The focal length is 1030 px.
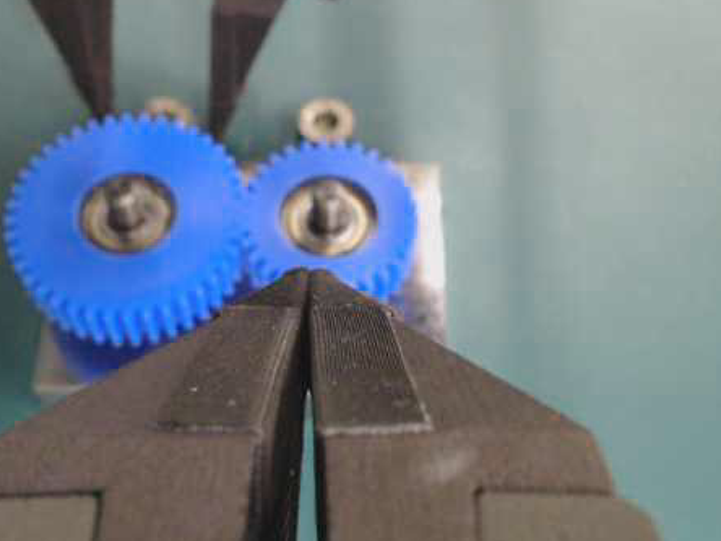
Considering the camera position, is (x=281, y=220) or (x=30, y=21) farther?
(x=30, y=21)

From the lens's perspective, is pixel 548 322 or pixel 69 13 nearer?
pixel 69 13

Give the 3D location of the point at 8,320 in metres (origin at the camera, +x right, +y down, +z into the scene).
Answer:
(-0.137, 0.020, 0.400)

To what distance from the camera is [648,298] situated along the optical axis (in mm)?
411

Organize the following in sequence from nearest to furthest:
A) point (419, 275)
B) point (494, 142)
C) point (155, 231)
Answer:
1. point (155, 231)
2. point (419, 275)
3. point (494, 142)

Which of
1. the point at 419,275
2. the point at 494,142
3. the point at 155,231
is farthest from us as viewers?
the point at 494,142

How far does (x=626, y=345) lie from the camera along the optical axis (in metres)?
0.401

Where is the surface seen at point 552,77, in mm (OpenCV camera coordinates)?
(86, -86, 462)

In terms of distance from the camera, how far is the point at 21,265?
344mm

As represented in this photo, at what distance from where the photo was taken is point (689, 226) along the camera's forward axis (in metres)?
0.427

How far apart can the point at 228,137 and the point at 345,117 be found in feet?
0.168

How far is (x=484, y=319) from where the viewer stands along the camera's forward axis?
405mm

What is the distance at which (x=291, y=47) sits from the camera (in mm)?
467

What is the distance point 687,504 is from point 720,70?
0.662 feet

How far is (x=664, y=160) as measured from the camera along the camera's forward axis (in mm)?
442

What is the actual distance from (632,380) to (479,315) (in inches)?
2.45

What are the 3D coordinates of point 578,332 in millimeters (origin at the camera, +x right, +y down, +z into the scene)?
(85, 24, 403)

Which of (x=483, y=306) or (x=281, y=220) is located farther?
(x=483, y=306)

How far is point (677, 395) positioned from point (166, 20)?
277 mm

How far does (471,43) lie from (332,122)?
0.257 ft

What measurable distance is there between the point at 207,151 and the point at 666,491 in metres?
0.205

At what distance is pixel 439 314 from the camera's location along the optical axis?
15.55 inches

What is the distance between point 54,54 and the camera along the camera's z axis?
46.2 cm
